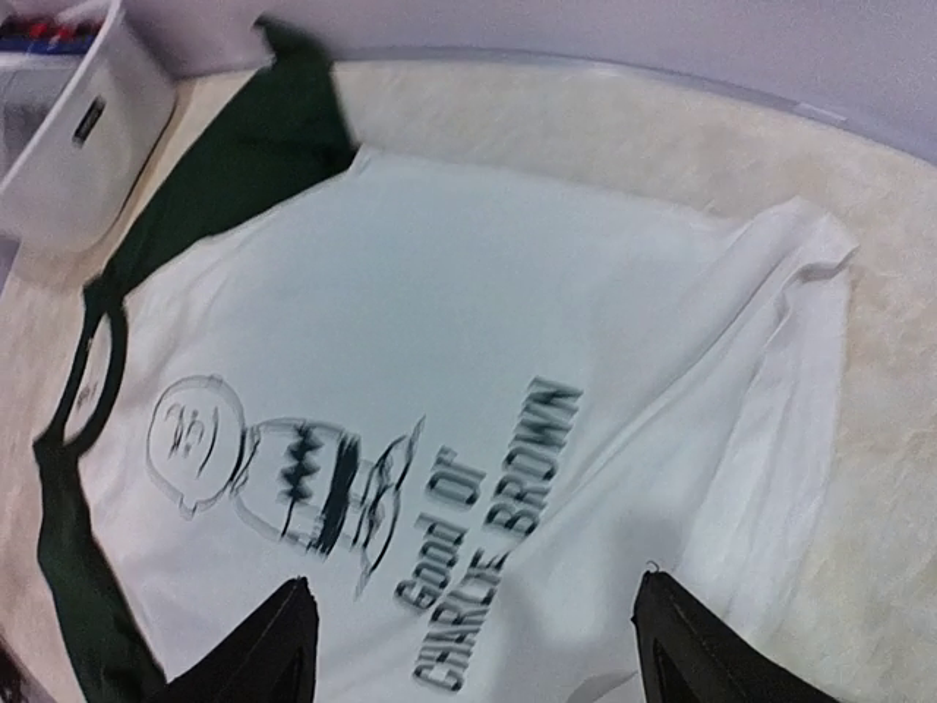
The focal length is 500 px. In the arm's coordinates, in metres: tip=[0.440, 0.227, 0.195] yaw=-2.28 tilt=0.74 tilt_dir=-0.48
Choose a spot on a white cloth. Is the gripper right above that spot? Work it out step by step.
White cloth: at (450, 394)
Spot straight below the gripper: (544, 533)
Offset right in the picture ~ -0.053 m
Offset up in the picture ~ 0.083 m
Picture right, in the arm's axes = (cos(yaw), sin(yaw)) = (cos(-2.28), sin(-2.28)) = (-0.651, -0.759)
Picture up, in the arm's axes = (-sin(yaw), cos(yaw)) = (0.759, -0.651)
Move = offset right * picture right + offset up * picture up = -0.053 * (-0.651, -0.759) + 0.083 * (0.759, -0.651) = (0.098, -0.014) m
New position = tip + move = (0.440, 0.227) + (0.098, -0.014) = (0.538, 0.213) m
Distance to move = sqrt(0.098**2 + (-0.014)**2) = 0.099 m
Lined up (within 0.02 m)? 0.099 >= 0.02, so no
